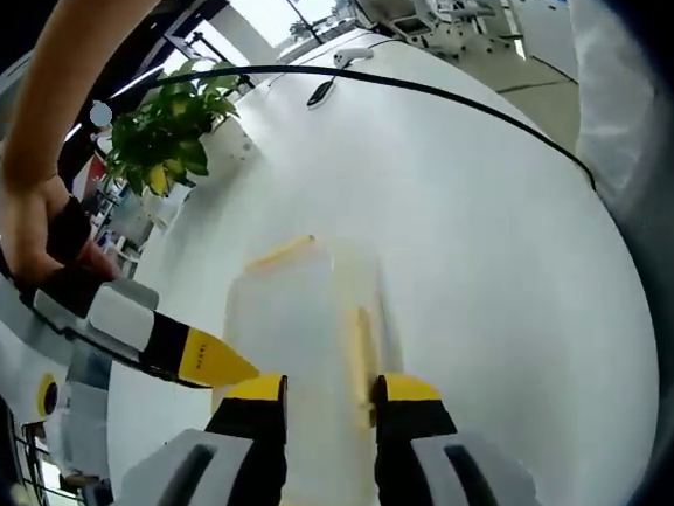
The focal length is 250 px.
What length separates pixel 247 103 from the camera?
1124mm

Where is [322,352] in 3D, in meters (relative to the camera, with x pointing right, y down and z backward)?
(-0.012, 0.086, -0.202)

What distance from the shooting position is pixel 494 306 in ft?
0.486

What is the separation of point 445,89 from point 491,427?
1.395ft

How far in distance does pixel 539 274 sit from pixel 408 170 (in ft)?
0.570

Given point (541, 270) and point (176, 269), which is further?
point (176, 269)

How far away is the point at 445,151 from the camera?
24.1 cm

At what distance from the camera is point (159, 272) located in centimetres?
54.5

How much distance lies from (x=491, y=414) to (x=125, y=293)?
225 mm

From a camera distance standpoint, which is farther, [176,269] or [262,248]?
[176,269]

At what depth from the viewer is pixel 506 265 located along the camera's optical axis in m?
0.156

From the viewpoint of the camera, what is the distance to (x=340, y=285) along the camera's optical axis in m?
0.229

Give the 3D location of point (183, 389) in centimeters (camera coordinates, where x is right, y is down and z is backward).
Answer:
(-22.6, 19.9, -27.1)

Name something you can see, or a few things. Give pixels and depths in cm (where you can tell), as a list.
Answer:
- white table (490, 264): 16.4 cm
- potted plant (173, 119): 36.1 cm
- black cable (430, 89)
- clear plastic container (303, 359)

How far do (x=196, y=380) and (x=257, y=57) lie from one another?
5458 millimetres

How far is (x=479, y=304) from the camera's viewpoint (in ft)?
0.510

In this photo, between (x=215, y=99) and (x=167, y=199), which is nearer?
(x=215, y=99)

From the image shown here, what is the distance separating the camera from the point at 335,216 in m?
0.277
